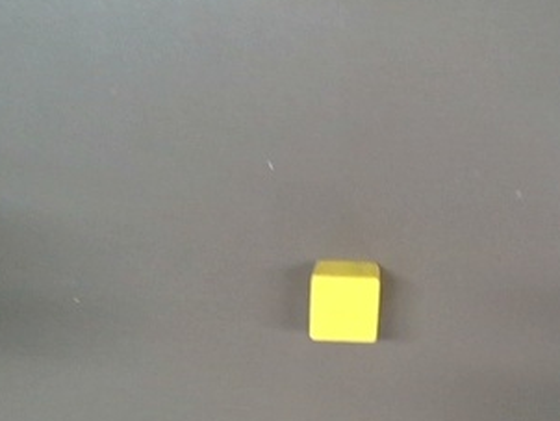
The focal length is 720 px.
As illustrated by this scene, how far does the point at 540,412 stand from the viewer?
557 millimetres

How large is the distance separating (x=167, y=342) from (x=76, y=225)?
0.117m

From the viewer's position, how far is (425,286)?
0.556 meters

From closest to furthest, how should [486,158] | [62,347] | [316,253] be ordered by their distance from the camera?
[486,158] < [316,253] < [62,347]

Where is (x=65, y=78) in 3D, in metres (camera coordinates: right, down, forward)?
(-0.159, -0.098, 0.577)

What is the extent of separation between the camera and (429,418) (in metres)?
0.573

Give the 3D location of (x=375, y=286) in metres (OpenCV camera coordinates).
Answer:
(0.069, 0.055, 0.510)

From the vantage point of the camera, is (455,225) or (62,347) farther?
(62,347)

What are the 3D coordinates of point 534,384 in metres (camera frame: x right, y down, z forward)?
(0.206, 0.141, 0.554)

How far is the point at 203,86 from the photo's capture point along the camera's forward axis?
22.04 inches

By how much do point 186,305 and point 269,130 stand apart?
0.156 meters

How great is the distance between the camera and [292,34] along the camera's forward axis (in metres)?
0.542

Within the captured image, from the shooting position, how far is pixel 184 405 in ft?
1.990

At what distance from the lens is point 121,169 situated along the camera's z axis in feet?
1.908

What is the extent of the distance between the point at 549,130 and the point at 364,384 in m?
0.250

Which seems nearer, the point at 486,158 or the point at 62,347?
the point at 486,158

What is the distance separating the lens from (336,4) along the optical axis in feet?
1.750

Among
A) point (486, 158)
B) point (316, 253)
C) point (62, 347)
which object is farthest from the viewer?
point (62, 347)

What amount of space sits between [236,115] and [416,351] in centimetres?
23.3

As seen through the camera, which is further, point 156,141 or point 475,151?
point 156,141

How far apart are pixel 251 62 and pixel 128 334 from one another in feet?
0.791

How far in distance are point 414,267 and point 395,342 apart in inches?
2.50

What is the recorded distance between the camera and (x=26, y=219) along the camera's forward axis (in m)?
0.601
